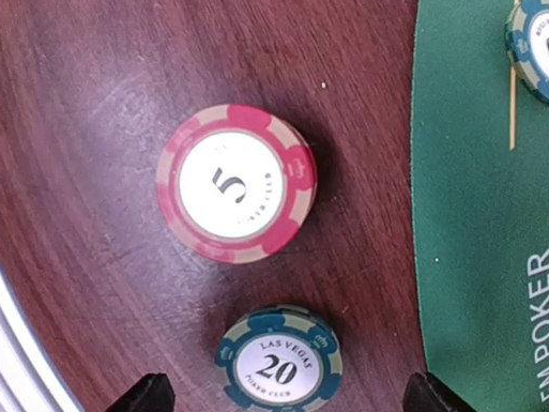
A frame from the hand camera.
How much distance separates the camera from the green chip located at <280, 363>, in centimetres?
10.4 cm
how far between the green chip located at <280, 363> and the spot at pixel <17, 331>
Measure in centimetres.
11.9 cm
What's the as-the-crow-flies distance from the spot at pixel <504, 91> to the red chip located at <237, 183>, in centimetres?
9.0 cm
